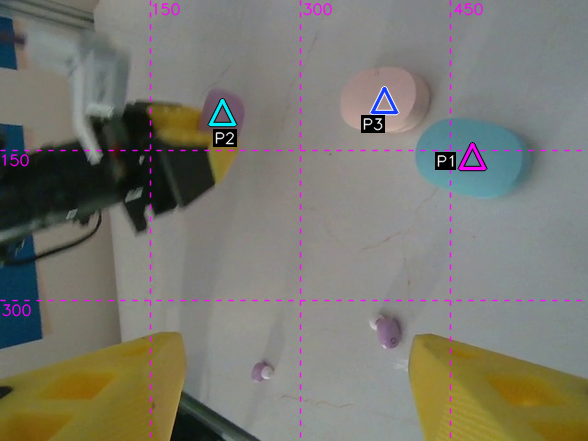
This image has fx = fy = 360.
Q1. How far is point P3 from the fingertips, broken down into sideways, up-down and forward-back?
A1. 56 millimetres right; 37 millimetres up; 174 millimetres forward

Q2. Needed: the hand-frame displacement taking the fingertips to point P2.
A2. 59 millimetres left; 20 millimetres up; 227 millimetres forward

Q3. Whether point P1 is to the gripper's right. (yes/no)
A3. yes

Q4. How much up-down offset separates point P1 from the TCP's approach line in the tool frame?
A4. 16 millimetres up

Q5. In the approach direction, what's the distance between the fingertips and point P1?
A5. about 122 millimetres

